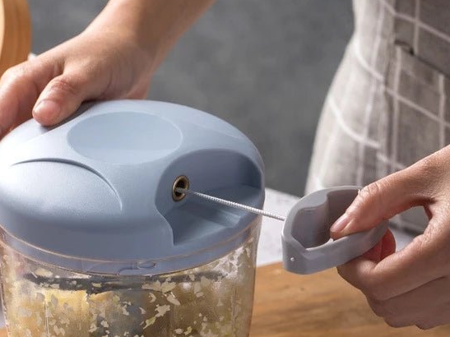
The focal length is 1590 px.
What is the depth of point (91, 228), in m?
0.686
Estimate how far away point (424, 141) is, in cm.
97.9
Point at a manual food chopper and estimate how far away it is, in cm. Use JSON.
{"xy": [128, 268], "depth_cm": 69.5}
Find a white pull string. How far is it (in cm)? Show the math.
Pixel: (231, 204)
Edge pixels: (176, 188), (284, 219)
Size in the image = √((284 − 176)² + (219 − 188)²) = 112 px
Actual size ≈ 5.0 cm
Distance from the camera = focal length × actual size ÷ size in the image = 1590 × 5.0 ÷ 112 = 71.0 cm
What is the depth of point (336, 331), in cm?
85.2
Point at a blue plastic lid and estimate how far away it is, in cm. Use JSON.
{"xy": [125, 189], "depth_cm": 69.0}
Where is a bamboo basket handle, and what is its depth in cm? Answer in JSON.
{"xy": [4, 35], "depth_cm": 92.3}
